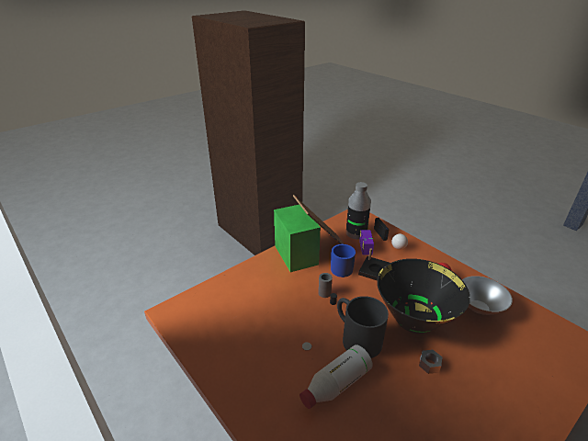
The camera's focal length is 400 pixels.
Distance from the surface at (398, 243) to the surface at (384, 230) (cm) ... 6.1
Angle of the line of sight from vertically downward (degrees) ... 56
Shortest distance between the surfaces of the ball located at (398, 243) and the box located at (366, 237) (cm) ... 5.6
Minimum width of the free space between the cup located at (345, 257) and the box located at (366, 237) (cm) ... 5.6
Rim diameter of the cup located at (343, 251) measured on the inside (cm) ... 5.1
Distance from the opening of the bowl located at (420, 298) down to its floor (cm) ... 8.8
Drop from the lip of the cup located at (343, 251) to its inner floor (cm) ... 5.8
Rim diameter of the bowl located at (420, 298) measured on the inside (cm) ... 18.2
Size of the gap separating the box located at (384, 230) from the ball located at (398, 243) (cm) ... 2.1
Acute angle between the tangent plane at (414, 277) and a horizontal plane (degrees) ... 61
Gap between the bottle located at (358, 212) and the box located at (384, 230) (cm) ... 2.7
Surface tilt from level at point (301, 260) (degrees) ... 90
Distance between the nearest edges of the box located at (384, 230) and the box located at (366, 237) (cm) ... 3.9
